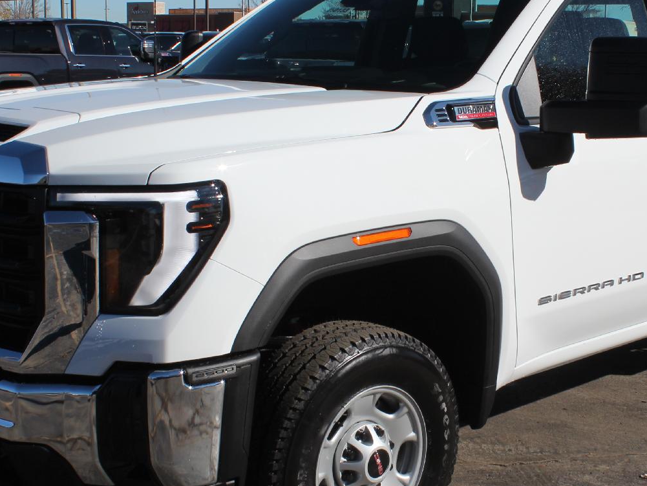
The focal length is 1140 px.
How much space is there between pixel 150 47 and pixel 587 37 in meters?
3.51

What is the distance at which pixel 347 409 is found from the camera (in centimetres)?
340

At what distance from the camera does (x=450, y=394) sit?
3673 millimetres

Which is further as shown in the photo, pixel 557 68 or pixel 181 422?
pixel 557 68

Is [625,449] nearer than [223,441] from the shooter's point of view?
No

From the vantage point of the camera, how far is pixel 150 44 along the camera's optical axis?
720 centimetres

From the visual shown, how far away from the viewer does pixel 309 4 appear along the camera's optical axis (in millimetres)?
4838

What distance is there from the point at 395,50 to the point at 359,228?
1141mm

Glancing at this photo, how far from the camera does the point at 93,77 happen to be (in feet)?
53.2

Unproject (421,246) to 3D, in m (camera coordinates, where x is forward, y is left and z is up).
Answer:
(3.51, -0.30, -0.01)

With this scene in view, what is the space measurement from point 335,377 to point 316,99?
3.18ft

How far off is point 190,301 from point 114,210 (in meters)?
0.31

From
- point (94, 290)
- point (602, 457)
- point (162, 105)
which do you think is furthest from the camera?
point (602, 457)

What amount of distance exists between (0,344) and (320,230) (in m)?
0.93

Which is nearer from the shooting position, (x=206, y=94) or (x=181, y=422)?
(x=181, y=422)

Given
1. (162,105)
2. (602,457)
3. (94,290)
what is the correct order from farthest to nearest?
1. (602,457)
2. (162,105)
3. (94,290)

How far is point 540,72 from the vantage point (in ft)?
13.3

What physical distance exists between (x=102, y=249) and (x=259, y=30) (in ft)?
6.86

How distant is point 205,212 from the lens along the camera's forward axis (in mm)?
3006

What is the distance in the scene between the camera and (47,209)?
3.02 m

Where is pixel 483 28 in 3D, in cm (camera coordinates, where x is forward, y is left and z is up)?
(411, -58, 78)

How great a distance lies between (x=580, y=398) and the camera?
5.42 meters

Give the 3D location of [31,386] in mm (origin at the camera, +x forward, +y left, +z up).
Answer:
(3082, 769, -378)
